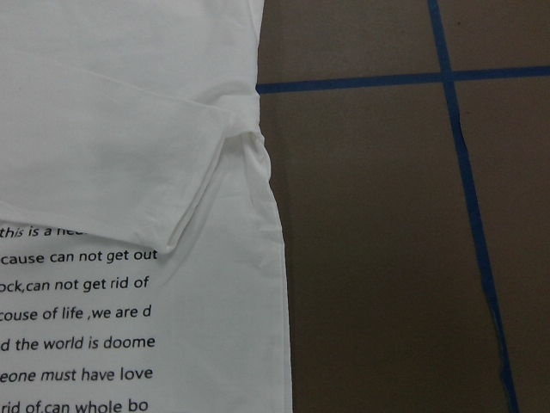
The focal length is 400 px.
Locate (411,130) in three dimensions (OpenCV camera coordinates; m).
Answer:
(0.118, -0.065, 0.347)

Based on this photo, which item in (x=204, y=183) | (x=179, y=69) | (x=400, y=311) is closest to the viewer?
(x=400, y=311)

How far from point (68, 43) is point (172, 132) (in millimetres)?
146

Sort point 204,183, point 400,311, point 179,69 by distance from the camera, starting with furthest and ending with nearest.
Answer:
1. point 179,69
2. point 204,183
3. point 400,311

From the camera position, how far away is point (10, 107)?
35.8 cm

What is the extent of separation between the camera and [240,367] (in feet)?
0.97

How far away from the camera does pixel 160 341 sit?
300mm

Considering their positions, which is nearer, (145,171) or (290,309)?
(290,309)

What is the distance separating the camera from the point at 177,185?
1.085ft

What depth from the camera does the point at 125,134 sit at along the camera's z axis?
1.133ft

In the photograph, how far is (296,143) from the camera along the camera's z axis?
347 mm

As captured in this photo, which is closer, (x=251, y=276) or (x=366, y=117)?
(x=251, y=276)

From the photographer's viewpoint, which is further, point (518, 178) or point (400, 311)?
point (518, 178)

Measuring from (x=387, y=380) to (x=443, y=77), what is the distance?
0.868 feet

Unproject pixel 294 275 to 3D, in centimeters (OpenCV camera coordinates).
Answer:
(1.5, 5.6, 31.6)

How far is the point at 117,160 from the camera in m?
0.34

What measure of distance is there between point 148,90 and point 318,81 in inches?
6.07

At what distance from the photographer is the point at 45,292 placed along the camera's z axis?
314 millimetres

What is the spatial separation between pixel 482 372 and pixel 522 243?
0.348 feet

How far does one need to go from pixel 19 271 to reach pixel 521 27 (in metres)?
0.49

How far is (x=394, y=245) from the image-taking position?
321mm

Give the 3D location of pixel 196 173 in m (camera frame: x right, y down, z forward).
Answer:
(-0.067, -0.027, 0.334)

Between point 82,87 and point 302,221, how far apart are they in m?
0.23
